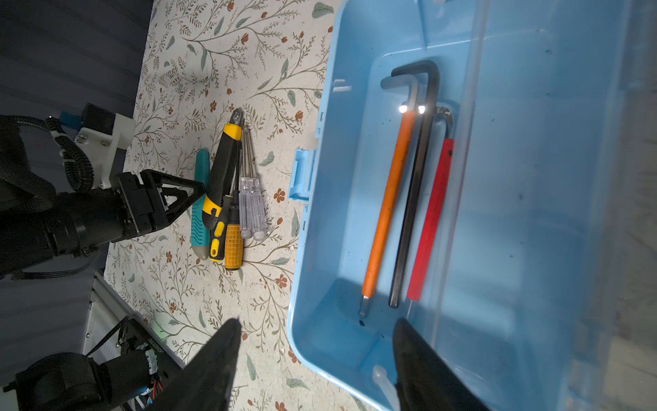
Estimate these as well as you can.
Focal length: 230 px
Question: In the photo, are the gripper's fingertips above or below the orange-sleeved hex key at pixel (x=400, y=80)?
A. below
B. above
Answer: A

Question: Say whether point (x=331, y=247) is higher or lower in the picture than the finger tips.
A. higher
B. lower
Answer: A

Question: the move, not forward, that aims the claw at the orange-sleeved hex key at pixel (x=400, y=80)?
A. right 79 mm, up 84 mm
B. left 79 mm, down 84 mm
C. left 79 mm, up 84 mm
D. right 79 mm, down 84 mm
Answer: A

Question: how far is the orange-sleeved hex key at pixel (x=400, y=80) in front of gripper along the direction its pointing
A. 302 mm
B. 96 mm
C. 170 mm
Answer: C

